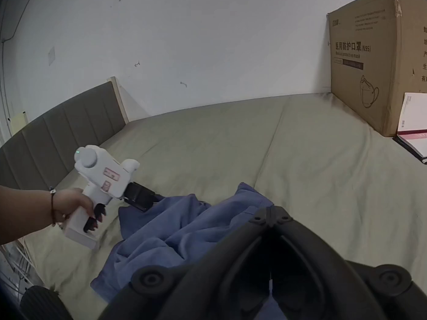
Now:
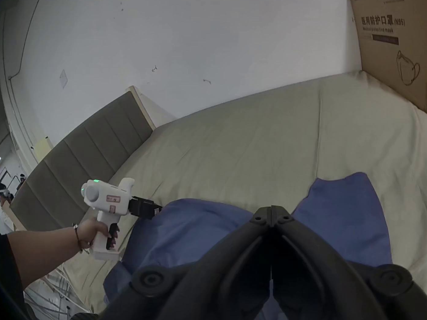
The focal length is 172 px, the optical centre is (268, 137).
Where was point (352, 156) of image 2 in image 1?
[296, 164]
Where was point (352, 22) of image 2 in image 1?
[328, 47]
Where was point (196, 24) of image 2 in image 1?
[183, 28]
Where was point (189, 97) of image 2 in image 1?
[164, 97]
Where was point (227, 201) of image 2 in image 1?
[177, 191]
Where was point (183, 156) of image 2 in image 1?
[148, 150]
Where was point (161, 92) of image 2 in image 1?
[139, 88]
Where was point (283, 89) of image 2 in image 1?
[252, 102]
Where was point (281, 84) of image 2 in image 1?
[251, 97]
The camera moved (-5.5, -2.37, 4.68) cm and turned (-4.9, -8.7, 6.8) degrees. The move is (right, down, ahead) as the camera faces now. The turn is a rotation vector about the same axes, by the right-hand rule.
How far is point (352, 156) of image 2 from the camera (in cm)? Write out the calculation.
In image 1: (296, 164)
Lens distortion: too large to triangulate
Depth by eye ≈ 37.2 cm
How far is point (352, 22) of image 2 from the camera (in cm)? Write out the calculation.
In image 1: (328, 47)
Lens distortion: too large to triangulate
Depth by eye ≈ 75.7 cm
